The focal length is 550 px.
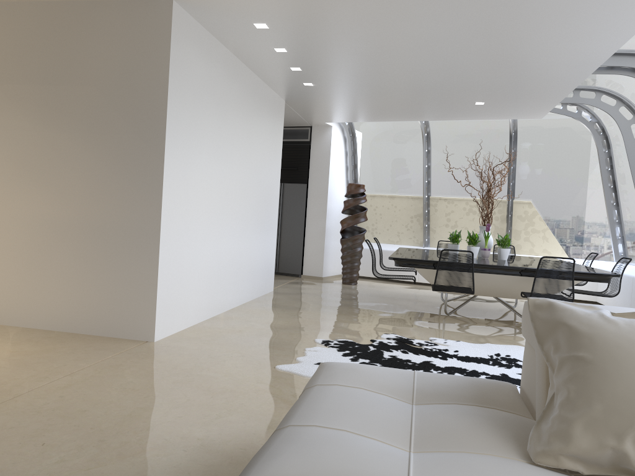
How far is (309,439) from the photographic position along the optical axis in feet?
5.32

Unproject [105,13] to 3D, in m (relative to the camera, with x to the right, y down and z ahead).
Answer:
(-1.83, -1.93, 4.73)

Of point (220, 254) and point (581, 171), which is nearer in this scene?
point (220, 254)

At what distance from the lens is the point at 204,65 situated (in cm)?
533

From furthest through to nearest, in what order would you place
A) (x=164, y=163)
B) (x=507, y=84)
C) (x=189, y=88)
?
(x=507, y=84)
(x=189, y=88)
(x=164, y=163)

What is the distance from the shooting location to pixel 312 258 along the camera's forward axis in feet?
34.3

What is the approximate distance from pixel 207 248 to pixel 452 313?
3504 mm

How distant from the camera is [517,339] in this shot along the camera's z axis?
19.1 ft

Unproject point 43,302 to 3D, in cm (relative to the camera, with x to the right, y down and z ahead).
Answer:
(-244, 58, 490)

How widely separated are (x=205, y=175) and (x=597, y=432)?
4.60 metres

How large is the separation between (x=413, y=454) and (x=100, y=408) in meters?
2.11

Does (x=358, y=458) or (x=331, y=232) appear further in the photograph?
(x=331, y=232)

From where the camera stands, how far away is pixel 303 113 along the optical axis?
9263mm

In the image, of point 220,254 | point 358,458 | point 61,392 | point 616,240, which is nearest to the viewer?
point 358,458

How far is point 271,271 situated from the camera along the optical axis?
8.26 m

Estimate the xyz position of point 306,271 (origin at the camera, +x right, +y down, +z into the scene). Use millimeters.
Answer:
(-220, 635, 10526)

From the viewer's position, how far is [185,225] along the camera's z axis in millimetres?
5164

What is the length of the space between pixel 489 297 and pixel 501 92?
3.75 m

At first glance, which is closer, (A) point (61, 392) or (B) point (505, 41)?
(A) point (61, 392)

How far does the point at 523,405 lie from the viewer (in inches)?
85.2

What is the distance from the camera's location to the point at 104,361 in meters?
4.02

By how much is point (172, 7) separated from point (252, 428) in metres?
3.51

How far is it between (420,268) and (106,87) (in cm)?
377
